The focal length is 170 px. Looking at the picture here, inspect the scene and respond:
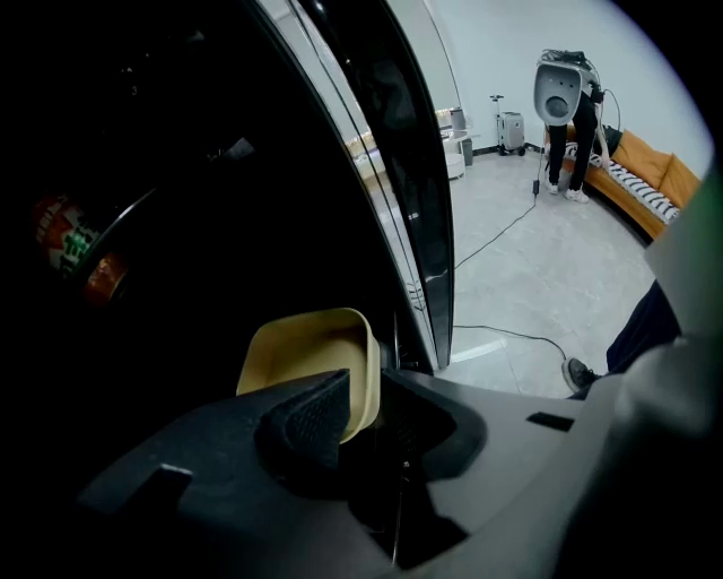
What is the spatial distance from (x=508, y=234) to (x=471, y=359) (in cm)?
87.3

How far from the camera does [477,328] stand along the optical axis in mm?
716

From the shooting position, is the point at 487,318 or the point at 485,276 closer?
the point at 487,318

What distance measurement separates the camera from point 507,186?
117.2 cm

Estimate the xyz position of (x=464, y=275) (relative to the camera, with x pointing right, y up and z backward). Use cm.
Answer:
(58.9, 6.6, -90.0)

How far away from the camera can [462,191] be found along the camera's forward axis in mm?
1356

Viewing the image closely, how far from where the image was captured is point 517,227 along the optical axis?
2.976ft

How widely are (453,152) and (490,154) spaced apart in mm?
818

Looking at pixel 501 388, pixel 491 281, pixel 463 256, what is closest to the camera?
pixel 501 388

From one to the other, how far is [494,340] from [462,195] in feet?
4.363

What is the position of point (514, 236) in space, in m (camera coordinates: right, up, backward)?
(0.999, 0.329, -0.882)

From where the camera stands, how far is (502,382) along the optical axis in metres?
0.540

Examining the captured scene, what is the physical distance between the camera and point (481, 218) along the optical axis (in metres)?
1.085

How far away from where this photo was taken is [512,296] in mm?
711

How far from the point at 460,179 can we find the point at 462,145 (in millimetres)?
458

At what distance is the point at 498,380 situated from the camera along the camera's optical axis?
55.2 cm

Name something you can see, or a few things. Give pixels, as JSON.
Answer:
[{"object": "door", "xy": [389, 170]}, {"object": "container", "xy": [307, 363]}, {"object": "red can", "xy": [68, 240]}]

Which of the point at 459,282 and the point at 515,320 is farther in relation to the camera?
the point at 459,282
